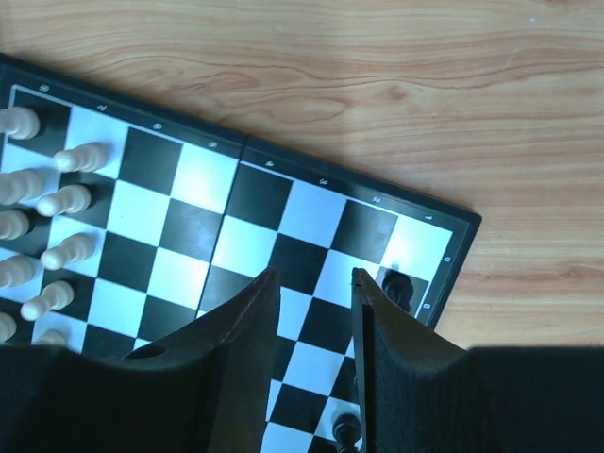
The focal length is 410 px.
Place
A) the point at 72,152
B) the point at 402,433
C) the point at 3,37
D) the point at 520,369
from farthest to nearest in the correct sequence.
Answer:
1. the point at 3,37
2. the point at 72,152
3. the point at 402,433
4. the point at 520,369

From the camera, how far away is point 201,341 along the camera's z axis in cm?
8.2

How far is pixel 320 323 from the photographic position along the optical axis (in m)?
0.25

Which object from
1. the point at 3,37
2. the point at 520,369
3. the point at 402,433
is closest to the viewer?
the point at 520,369

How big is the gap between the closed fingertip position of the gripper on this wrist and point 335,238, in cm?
8.9

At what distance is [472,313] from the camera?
258 millimetres

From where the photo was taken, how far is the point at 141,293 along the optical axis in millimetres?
254

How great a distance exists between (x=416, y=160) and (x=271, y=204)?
0.293 feet

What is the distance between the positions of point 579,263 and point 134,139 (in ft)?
0.91

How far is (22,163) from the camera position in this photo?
0.787 ft

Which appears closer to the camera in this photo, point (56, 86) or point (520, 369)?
point (520, 369)

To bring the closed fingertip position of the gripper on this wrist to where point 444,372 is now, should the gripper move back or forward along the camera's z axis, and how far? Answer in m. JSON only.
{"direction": "back", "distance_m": 0.109}

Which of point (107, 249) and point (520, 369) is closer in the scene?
point (520, 369)

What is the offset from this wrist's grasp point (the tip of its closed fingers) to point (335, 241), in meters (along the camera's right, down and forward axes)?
(0.015, -0.010, 0.087)

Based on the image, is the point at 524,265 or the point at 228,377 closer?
the point at 228,377

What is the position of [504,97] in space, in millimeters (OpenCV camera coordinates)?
(116, -74, 224)

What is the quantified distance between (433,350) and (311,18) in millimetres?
204

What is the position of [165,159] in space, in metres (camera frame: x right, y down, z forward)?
(-0.076, -0.037, 0.233)

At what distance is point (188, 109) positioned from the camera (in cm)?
24.1

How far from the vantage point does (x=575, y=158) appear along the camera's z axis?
22.8 cm

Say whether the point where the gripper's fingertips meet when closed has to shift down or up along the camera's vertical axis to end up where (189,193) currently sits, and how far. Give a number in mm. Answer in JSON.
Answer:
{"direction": "up", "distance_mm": 37}

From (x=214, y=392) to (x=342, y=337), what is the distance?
0.631 ft

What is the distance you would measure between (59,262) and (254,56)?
15.4 centimetres

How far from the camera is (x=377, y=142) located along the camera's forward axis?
9.30 inches

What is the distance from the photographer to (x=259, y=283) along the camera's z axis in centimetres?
12.5

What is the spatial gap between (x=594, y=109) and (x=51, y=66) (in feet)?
1.03

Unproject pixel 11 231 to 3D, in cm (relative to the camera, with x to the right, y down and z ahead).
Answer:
(-16.4, 0.3, 24.0)
